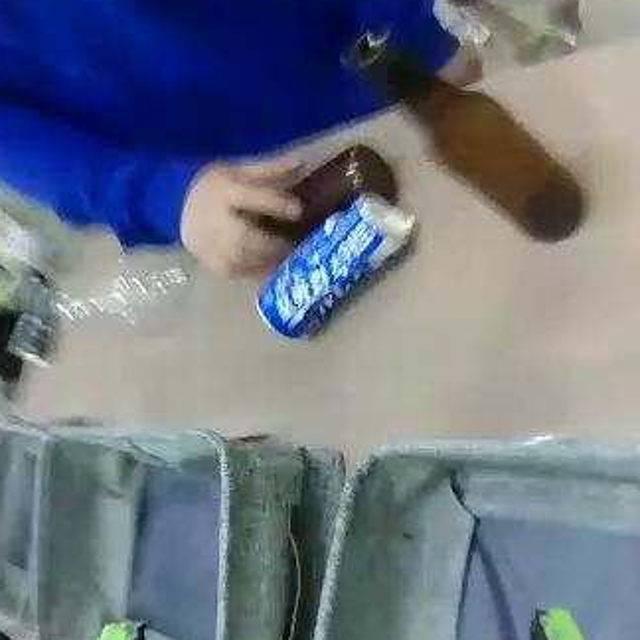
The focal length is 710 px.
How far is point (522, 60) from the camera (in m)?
1.465
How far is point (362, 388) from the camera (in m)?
0.541
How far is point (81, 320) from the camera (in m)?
0.944
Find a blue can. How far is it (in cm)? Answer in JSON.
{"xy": [366, 234], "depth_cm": 51.2}
